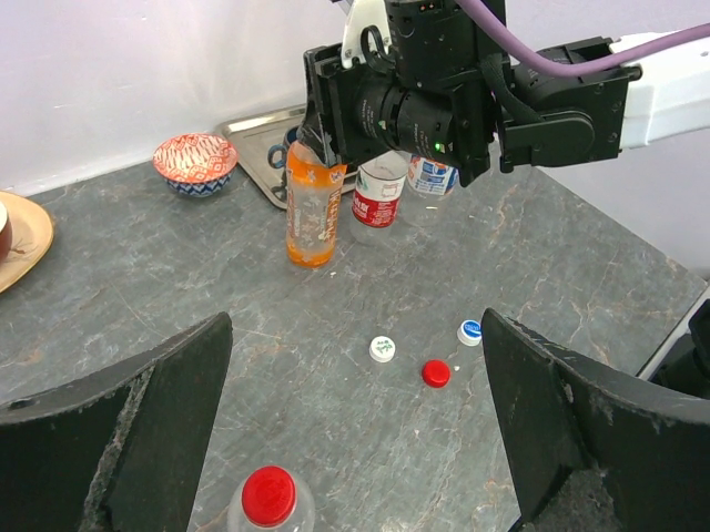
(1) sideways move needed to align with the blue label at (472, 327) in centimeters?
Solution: Estimate: 14.2 centimeters to the right.
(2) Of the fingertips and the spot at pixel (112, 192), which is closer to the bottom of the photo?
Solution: The fingertips are nearer the bottom of the photo than the spot at pixel (112, 192).
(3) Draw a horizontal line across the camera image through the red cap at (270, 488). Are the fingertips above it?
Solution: Yes.
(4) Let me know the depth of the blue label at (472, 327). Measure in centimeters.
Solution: I'd say 55.1 centimeters.
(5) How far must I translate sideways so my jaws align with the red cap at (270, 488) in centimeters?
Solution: Close to 5.3 centimeters to the left.
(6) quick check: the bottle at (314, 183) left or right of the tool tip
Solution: My answer: left.
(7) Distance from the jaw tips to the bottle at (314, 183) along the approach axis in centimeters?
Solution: 29.5 centimeters.
